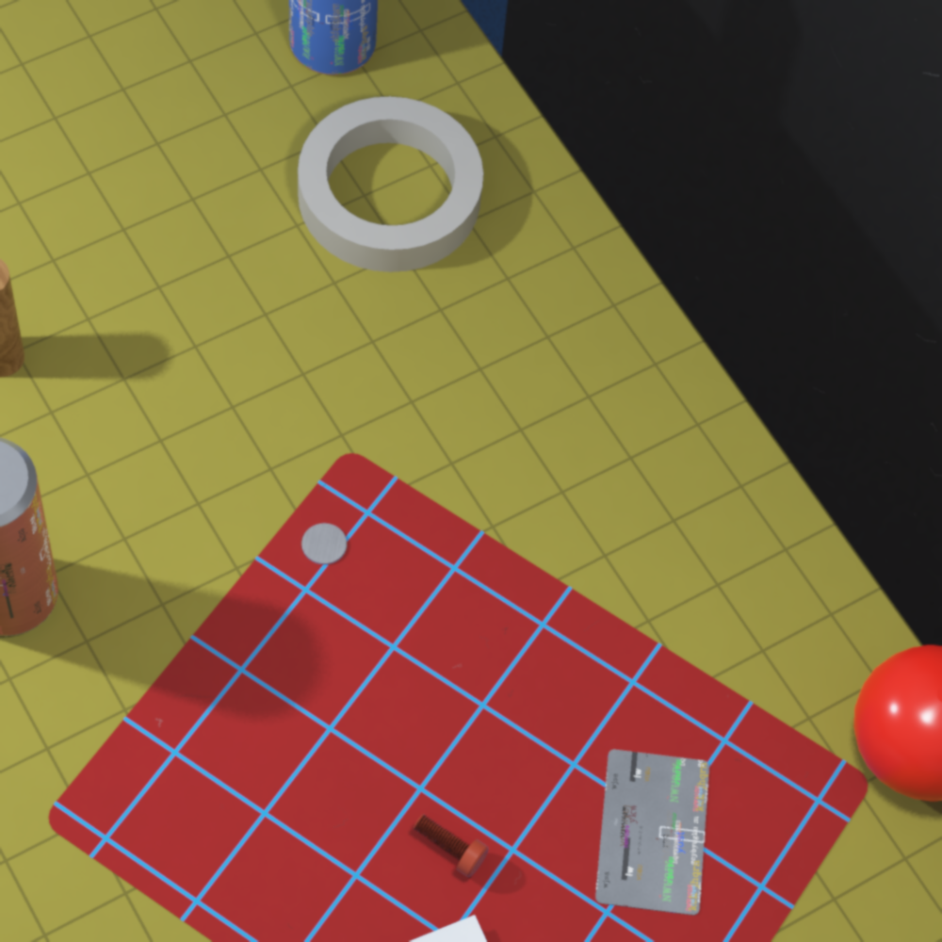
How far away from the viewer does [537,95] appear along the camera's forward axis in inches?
84.52

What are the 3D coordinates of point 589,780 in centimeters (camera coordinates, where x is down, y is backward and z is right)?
(16.4, -135.3, 6.3)

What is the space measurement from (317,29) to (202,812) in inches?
18.99

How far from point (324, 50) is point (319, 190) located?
10.0 centimetres

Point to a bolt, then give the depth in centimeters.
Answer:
[453,845], 131.8 centimeters

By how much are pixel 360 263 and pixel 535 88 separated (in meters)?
0.690

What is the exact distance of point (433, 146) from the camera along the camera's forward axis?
5.010 ft

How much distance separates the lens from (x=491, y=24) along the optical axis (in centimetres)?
277.5

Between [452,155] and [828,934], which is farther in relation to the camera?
[452,155]

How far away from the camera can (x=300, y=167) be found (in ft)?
4.921

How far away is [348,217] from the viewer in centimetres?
148.5

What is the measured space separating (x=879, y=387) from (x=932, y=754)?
0.555 meters

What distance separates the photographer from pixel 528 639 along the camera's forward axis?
139.0 cm

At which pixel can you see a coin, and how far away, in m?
[324,544], 1.408 m

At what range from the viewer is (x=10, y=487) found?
1266mm

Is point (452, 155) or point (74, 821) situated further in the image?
point (452, 155)

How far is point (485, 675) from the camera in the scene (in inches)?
54.25

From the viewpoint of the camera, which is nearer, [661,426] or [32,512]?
[32,512]

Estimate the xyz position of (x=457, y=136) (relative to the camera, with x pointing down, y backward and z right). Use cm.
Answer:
(-19.9, -151.7, -0.8)
